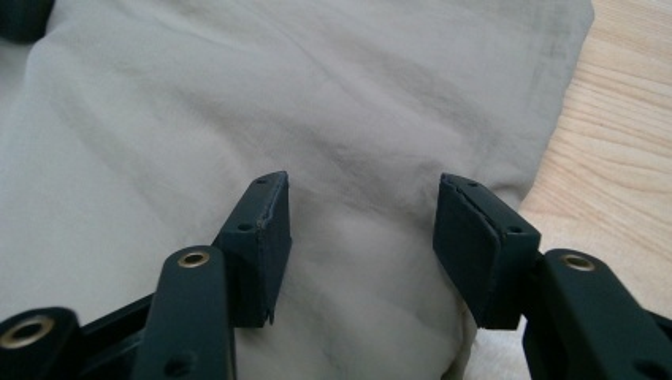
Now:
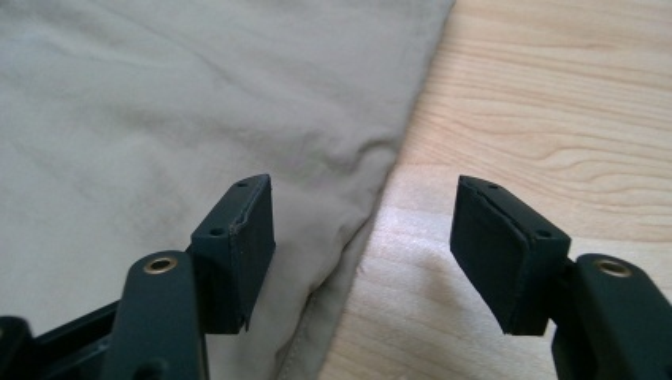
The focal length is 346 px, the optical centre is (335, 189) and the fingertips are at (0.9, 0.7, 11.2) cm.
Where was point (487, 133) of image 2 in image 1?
[621, 186]
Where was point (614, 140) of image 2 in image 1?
out of view
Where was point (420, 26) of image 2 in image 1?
[556, 45]
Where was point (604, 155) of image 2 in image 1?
out of view
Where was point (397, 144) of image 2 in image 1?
[525, 190]
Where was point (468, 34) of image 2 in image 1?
[593, 58]
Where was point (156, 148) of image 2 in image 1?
[228, 151]
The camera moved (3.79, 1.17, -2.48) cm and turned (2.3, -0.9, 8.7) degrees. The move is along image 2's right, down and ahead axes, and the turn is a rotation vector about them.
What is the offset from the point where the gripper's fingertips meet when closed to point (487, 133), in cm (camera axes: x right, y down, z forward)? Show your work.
In image 1: (621, 186)
Lens distortion: small
With the camera's turn undone = (621, 186) rotated by (-2.3, 0.9, -8.7) degrees = (627, 156)
Disparity in x = 627 - 487 = 140 px
Pixels from centre = 627 - 335 = 292 px
Depth = (focal length × move right - pixels from centre × move ahead) / disparity = (346 × 3.79 - 292 × (-2.48)) / 140 = (1311.34 - (-724.16)) / 140 = 2035.5 / 140 = 14.5 cm
Right of the camera = (x - centre x) × depth / focal length = (487 - 335) × 14.5 / 346 = 6.4 cm
Down from the camera = (y - centre y) × depth / focal length = (133 - 189) × 14.5 / 346 = -2.3 cm
Offset = (right, down, depth) - fingertips = (6.4, -2.3, 14.5) - (0.9, 0.7, 11.2) = (5.5, -3.0, 3.3) cm
Between the fingers? no
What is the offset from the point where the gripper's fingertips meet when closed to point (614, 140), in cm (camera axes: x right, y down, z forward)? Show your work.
In image 1: out of view, so can't triangulate
Depth by eye ≈ 13.8 cm
Right of the camera ≈ 11.3 cm
Down from the camera ≈ -2.0 cm
Offset = (right, down, depth) - fingertips = (11.3, -2.0, 13.8) - (0.9, 0.7, 11.2) = (10.4, -2.7, 2.6) cm
Between the fingers? no
